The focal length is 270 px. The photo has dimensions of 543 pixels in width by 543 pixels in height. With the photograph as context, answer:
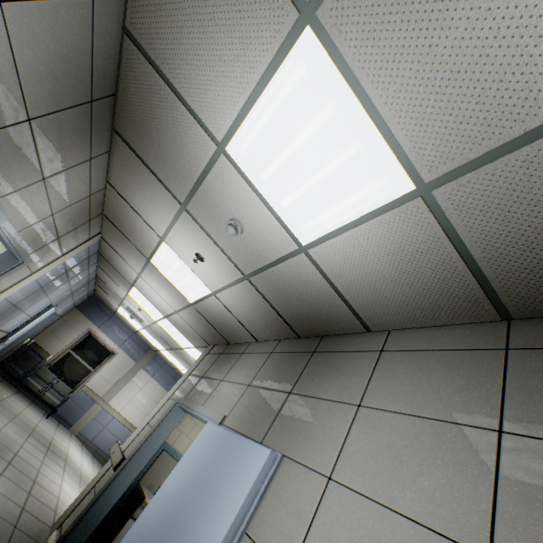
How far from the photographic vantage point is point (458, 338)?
70.7 inches

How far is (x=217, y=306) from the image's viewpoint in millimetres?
4066

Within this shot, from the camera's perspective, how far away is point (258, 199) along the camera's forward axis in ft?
7.12

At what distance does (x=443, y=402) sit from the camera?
1.53 metres

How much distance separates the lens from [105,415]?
30.1 feet

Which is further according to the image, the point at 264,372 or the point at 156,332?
the point at 156,332

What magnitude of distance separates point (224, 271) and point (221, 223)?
0.74 m

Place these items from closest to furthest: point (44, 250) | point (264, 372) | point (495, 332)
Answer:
1. point (495, 332)
2. point (264, 372)
3. point (44, 250)

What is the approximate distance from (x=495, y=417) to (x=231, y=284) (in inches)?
105

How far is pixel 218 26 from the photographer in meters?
1.50

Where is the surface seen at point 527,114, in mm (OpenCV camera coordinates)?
(998, -611, 1060)

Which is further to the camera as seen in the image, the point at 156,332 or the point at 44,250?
the point at 156,332

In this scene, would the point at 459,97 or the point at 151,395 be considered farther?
the point at 151,395

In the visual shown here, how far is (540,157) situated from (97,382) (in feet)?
38.0

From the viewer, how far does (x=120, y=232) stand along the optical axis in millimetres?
4348

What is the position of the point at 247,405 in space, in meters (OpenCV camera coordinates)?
(-0.26, 1.43, 2.88)

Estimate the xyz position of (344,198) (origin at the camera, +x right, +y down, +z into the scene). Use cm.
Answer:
(47, -46, 174)

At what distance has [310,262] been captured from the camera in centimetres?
229

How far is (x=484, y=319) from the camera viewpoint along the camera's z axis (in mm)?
1728

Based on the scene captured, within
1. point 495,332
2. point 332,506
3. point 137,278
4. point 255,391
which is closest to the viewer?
point 332,506

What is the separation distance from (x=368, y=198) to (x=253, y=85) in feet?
3.14

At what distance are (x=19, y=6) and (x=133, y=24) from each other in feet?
2.05

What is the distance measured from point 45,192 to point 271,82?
2643mm
